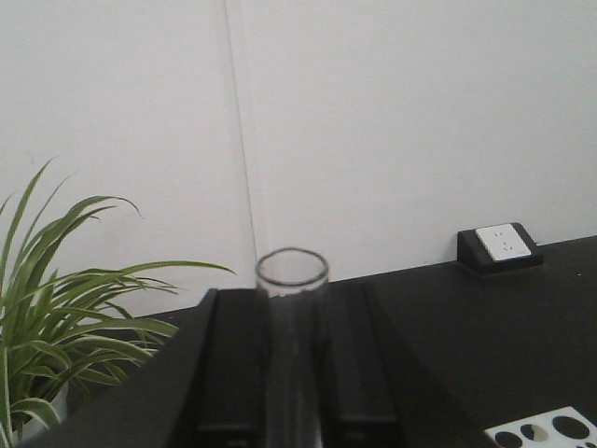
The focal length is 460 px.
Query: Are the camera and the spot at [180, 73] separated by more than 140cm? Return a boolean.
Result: False
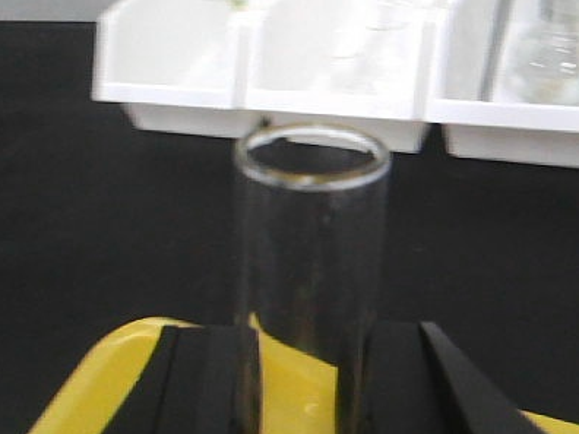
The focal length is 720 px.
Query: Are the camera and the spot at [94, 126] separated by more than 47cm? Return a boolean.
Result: True
